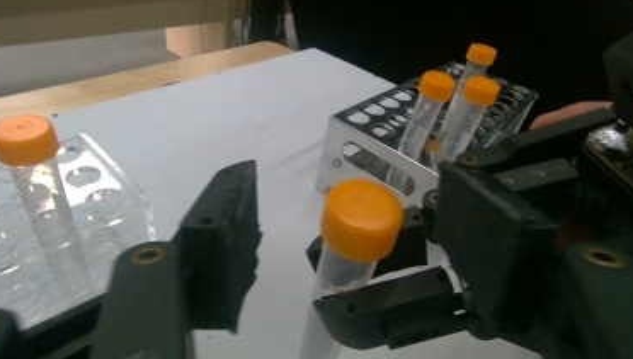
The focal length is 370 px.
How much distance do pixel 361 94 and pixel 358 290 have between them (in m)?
0.428

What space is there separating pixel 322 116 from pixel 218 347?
0.972ft

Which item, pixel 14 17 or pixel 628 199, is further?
pixel 14 17

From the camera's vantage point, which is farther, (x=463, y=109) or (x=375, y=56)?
(x=375, y=56)

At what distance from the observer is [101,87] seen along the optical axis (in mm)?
447

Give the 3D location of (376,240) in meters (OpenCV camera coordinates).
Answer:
(0.015, 0.015, 0.093)

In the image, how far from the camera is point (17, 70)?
1.740 metres

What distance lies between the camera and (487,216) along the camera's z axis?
0.076 meters

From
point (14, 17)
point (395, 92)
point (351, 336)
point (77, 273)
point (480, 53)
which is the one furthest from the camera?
point (14, 17)

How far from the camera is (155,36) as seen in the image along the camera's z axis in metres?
2.338

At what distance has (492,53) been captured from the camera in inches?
11.77

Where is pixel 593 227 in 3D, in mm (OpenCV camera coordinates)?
(92, 16, 124)

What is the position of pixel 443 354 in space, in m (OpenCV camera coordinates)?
(0.078, 0.108, 0.226)

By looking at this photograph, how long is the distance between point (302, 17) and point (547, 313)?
154.5cm

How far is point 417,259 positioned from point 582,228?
5.7 cm

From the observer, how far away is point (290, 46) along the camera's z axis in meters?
1.589

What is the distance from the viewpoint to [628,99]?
0.388 feet

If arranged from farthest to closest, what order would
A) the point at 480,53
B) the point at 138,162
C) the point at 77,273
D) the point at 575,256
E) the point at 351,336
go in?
the point at 138,162 > the point at 480,53 > the point at 77,273 > the point at 351,336 > the point at 575,256

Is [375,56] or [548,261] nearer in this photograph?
[548,261]

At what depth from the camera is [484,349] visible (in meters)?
0.234

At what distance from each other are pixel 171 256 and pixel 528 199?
11.8cm

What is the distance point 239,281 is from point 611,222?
114 mm

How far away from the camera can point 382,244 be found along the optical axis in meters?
0.095
